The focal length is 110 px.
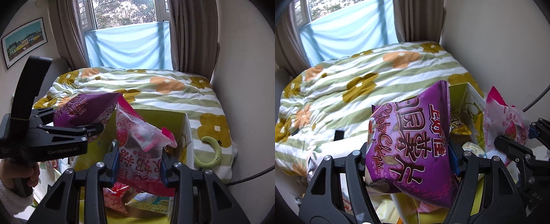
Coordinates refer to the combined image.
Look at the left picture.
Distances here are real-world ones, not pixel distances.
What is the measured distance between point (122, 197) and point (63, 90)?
1.284m

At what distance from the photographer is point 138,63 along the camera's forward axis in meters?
1.401

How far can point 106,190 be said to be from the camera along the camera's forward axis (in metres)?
0.186

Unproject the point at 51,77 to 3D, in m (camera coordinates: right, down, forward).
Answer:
(-1.216, -0.503, 1.074)

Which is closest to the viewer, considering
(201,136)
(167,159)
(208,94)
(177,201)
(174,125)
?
(177,201)

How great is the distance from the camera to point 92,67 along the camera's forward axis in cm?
156.2

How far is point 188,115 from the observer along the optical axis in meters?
0.650

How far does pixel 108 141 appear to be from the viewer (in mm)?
344

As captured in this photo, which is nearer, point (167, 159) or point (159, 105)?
point (167, 159)

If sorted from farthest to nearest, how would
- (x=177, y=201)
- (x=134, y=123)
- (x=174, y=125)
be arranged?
1. (x=174, y=125)
2. (x=134, y=123)
3. (x=177, y=201)

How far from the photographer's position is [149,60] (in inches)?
52.83

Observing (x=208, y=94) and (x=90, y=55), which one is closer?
(x=208, y=94)

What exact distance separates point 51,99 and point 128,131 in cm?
131.2

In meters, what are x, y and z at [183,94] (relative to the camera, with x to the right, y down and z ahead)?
(0.370, -0.140, 0.791)

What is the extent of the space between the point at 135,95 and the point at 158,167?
767 millimetres

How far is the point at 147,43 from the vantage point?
1.181m

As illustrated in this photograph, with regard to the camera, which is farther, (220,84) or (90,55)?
(90,55)

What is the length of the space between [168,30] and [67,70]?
1.598 m

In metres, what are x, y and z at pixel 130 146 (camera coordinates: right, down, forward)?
(-0.007, 0.032, 0.096)

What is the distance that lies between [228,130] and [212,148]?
19.6cm

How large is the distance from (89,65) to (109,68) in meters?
0.428

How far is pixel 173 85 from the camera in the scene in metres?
0.845

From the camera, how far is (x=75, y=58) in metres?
1.263
